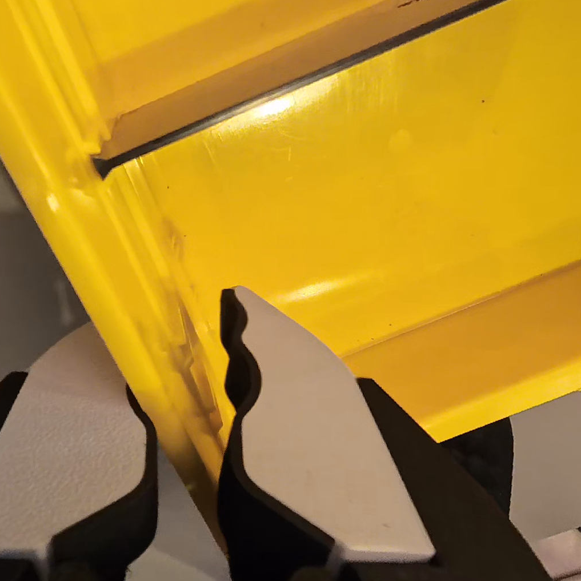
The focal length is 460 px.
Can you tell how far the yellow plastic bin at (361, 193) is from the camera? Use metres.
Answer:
Estimated at 0.189 metres.
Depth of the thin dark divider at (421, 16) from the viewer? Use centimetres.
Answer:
I'd say 12.3 centimetres.
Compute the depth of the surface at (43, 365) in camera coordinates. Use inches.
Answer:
Estimated at 3.4 inches.
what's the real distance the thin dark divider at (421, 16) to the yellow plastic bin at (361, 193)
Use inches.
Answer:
approx 2.8 inches
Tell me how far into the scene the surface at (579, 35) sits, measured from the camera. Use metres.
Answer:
0.193 metres or so.
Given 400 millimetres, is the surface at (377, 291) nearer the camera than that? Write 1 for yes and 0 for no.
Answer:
1
